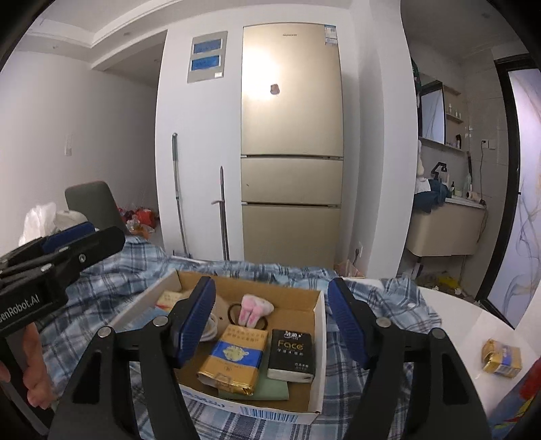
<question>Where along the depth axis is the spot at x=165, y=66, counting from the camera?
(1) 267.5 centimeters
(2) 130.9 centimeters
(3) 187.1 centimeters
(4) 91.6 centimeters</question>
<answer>(2) 130.9 centimeters</answer>
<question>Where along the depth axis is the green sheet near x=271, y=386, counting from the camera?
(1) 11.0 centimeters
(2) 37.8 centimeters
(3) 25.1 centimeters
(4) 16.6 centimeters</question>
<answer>(4) 16.6 centimeters</answer>
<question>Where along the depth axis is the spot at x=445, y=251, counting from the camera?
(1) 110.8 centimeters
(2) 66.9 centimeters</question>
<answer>(1) 110.8 centimeters</answer>
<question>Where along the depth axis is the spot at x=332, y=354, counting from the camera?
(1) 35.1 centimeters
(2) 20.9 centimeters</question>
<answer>(2) 20.9 centimeters</answer>
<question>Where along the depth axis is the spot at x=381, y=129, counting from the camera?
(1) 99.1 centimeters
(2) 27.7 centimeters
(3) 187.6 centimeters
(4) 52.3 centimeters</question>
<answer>(1) 99.1 centimeters</answer>
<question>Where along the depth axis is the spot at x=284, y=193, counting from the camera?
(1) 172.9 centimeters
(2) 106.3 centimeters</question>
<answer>(2) 106.3 centimeters</answer>
